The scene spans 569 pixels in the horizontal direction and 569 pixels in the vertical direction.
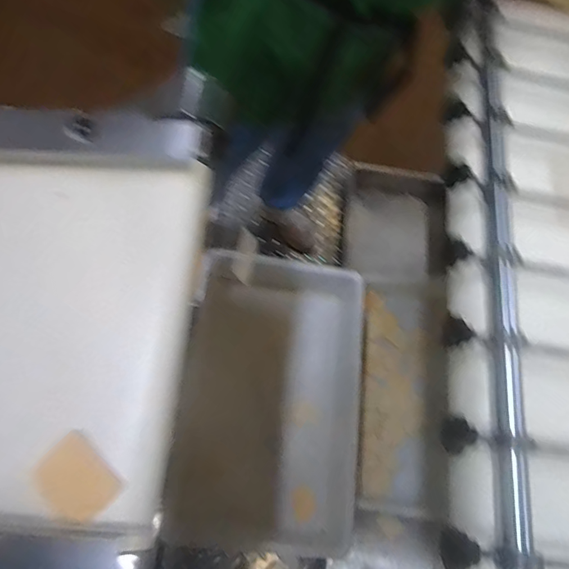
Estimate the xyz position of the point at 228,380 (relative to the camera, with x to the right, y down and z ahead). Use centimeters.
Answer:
(-15.1, 26.0, 115.0)

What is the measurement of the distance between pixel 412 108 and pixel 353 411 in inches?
48.88

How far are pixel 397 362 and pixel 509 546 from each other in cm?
97.1

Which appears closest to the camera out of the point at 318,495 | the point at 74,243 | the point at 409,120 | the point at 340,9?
the point at 74,243

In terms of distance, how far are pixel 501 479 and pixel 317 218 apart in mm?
1208

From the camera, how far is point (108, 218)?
21.01 inches

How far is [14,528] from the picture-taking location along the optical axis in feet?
1.281

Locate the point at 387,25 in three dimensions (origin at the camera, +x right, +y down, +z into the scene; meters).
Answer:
(0.155, -0.389, 0.640)

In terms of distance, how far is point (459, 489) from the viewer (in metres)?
0.423

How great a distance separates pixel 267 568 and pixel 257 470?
257 mm

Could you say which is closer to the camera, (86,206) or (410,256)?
(86,206)

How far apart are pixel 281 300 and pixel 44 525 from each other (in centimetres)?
80.6

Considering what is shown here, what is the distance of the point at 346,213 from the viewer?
4.937 ft

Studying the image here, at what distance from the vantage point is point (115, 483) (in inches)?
16.24

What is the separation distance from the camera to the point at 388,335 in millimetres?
1343

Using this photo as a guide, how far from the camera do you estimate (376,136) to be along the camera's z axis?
5.933 ft

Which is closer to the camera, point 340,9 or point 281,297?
point 340,9

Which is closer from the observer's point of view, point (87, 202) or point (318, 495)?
point (87, 202)

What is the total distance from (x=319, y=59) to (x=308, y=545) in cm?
107.3

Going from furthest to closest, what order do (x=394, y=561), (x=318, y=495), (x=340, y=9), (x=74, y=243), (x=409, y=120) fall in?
(x=409, y=120), (x=394, y=561), (x=318, y=495), (x=340, y=9), (x=74, y=243)

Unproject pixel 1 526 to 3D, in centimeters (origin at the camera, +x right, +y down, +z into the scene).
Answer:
(-25.9, 22.2, 39.0)

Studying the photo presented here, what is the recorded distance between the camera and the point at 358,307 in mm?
1112

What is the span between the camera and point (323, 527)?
1.052 metres
